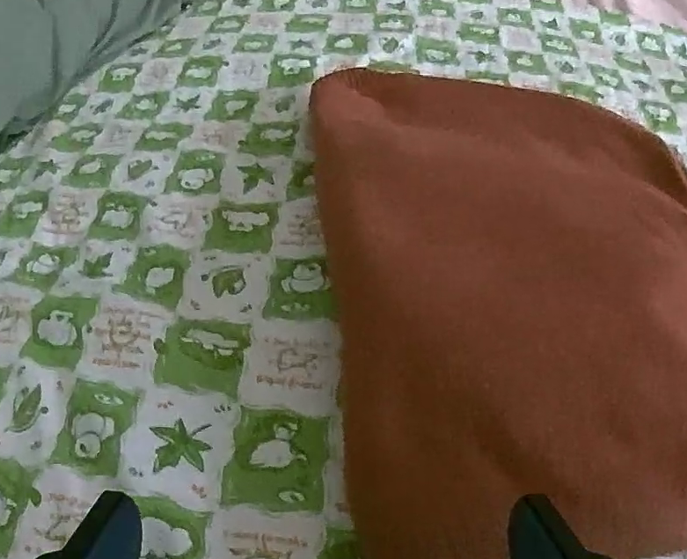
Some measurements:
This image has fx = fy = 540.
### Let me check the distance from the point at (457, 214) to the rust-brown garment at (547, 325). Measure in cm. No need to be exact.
Approx. 7 centimeters

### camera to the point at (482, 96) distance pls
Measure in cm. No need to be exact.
Approx. 34 centimeters

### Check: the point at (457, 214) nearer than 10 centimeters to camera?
No

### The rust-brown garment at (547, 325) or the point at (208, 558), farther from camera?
The rust-brown garment at (547, 325)

